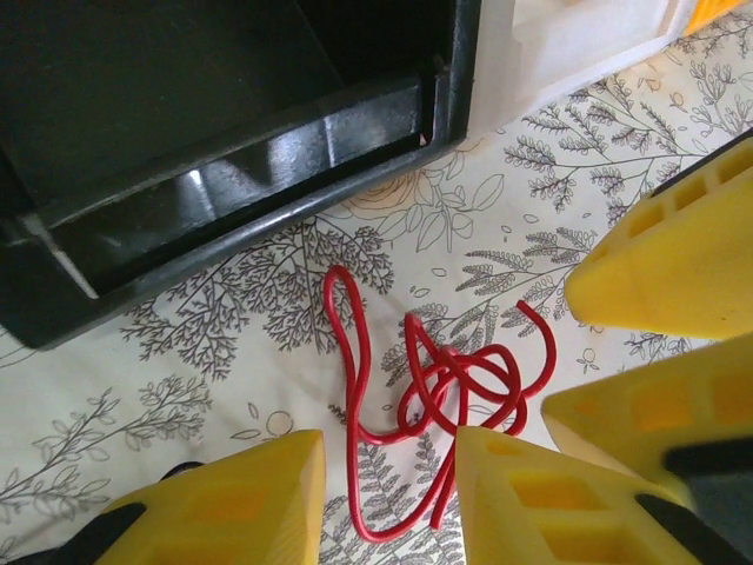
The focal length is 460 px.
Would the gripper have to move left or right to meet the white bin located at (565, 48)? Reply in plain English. For alignment with the white bin located at (565, 48), the direction of travel is right.
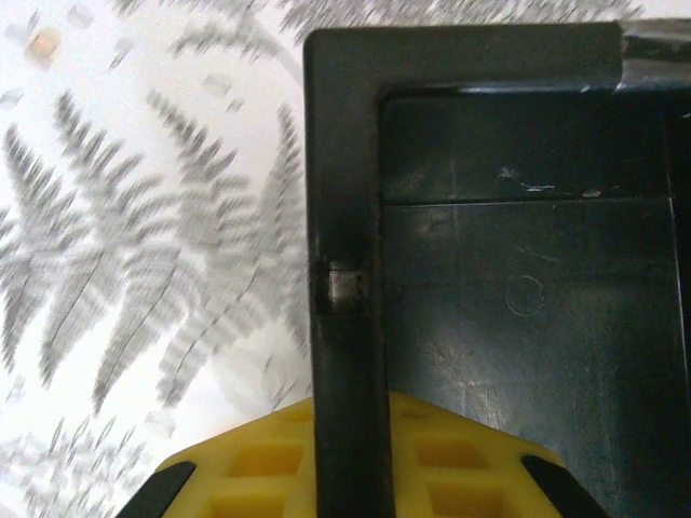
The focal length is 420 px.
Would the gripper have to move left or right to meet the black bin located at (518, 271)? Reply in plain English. For alignment with the black bin located at (518, 271), the direction of travel is right.
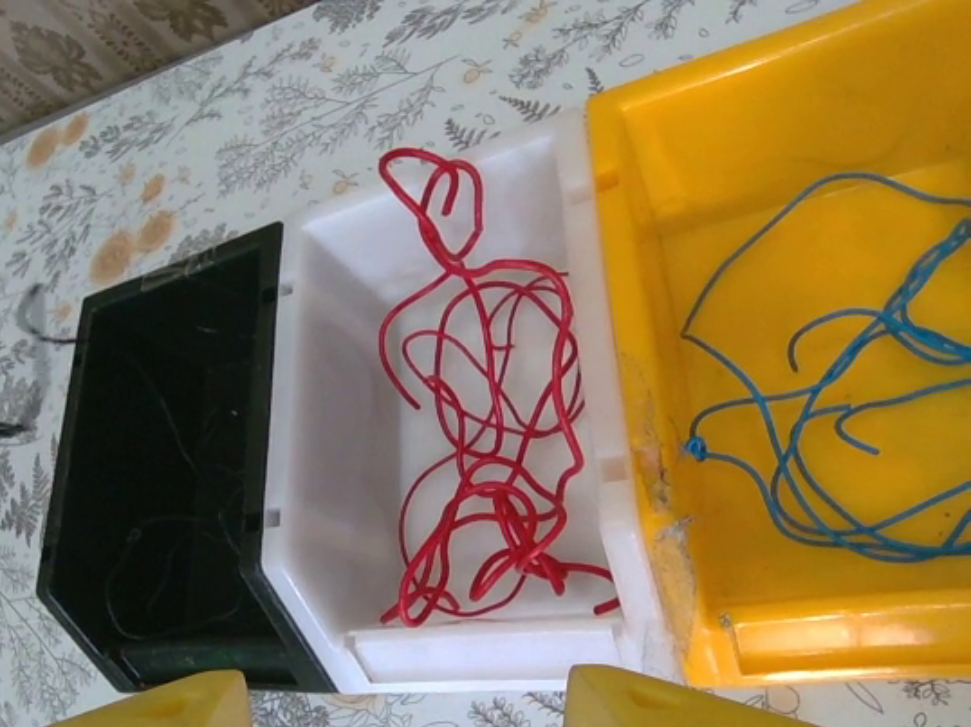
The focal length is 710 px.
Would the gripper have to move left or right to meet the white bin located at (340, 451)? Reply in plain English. For alignment with the white bin located at (340, 451), the direction of travel is left.
